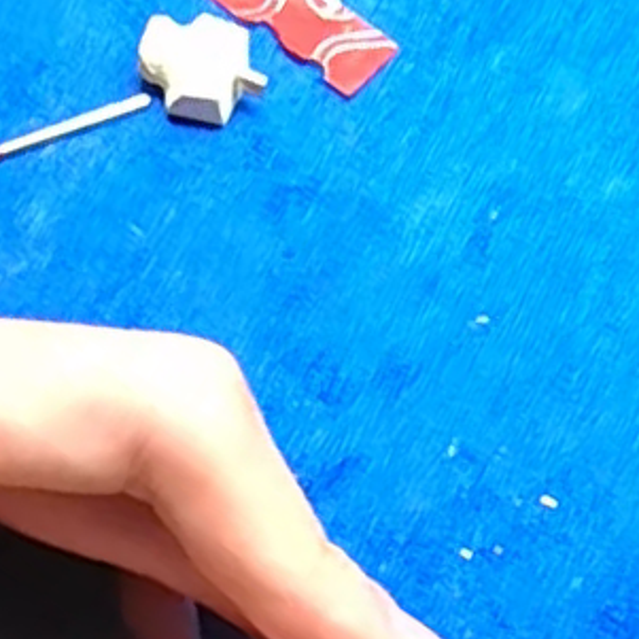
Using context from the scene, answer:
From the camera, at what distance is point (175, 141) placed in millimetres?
225

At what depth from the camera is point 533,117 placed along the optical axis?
0.746ft

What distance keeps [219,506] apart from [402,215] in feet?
0.329

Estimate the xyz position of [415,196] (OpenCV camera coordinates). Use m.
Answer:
(0.018, -0.023, 0.219)

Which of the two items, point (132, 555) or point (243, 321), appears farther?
point (243, 321)

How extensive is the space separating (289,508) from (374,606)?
0.050 ft

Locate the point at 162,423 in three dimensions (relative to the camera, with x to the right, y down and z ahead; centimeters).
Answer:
(-1.7, 1.1, 12.8)

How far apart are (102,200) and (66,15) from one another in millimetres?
44

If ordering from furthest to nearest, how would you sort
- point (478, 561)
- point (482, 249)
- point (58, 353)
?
point (482, 249) → point (478, 561) → point (58, 353)

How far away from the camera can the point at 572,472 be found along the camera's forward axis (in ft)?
0.646

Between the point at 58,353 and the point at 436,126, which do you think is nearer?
the point at 58,353

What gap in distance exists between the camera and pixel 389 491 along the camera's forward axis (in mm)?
195

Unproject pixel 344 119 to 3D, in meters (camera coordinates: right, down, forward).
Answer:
(0.005, -0.038, 0.226)

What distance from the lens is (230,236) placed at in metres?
0.216

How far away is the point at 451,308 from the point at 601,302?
0.027m

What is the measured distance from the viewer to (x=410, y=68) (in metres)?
0.231

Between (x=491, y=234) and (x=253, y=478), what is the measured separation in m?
0.100

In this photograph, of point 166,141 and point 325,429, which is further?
point 166,141

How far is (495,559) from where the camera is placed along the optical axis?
0.624ft

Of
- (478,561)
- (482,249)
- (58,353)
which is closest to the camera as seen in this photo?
(58,353)

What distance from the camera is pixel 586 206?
0.719ft

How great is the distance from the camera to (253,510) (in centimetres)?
13.0

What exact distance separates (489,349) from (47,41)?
0.348ft
